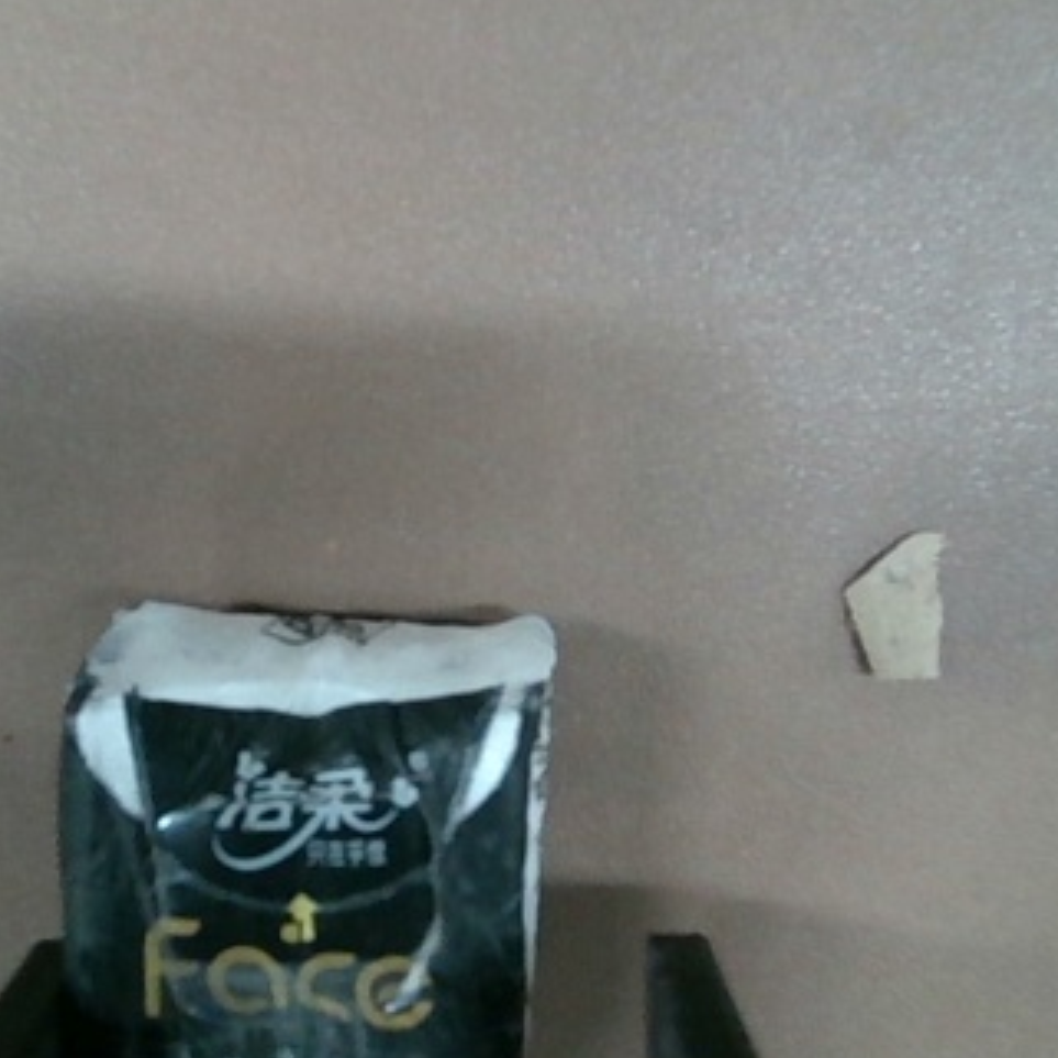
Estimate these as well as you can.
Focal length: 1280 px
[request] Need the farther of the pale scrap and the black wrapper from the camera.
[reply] the pale scrap
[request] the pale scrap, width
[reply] roughly 1.2 cm
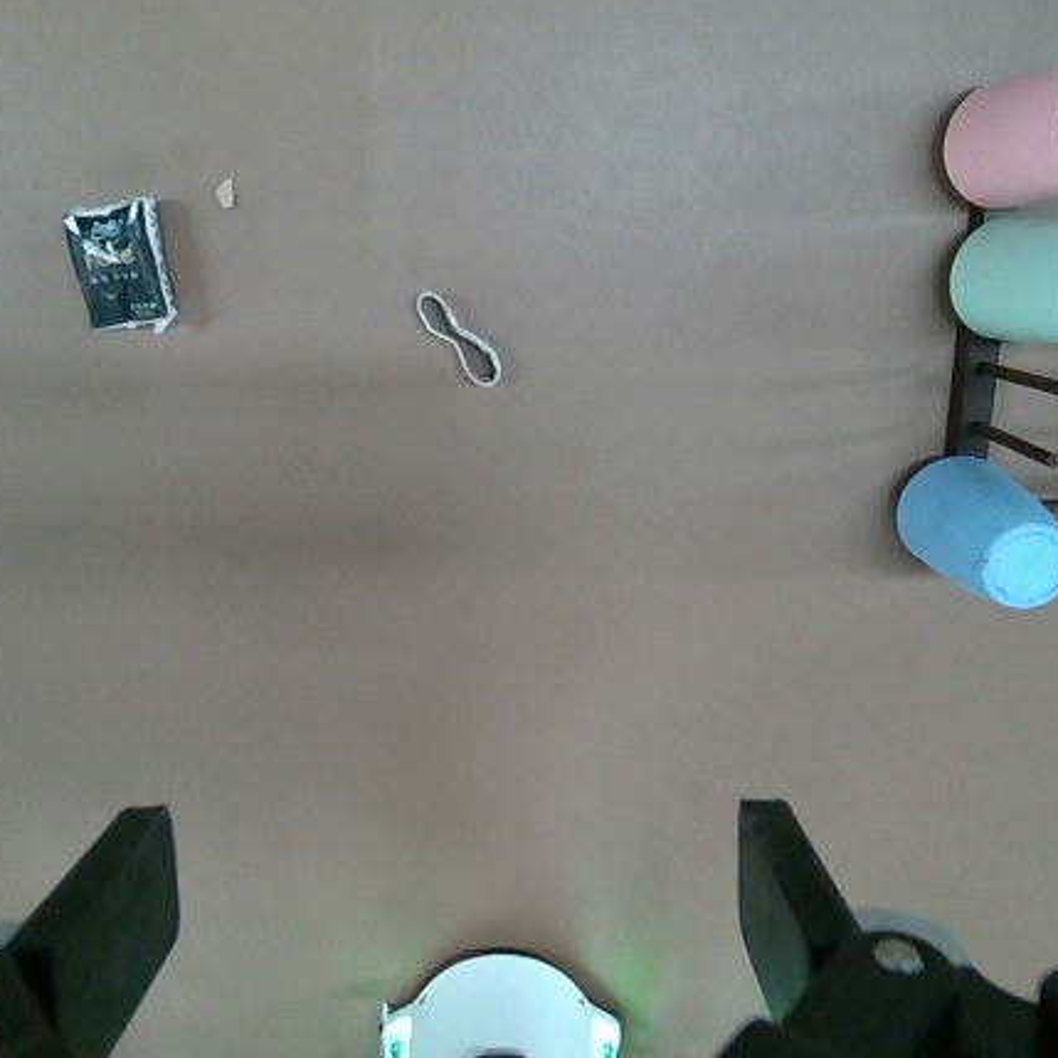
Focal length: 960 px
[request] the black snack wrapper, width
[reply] roughly 5.8 cm
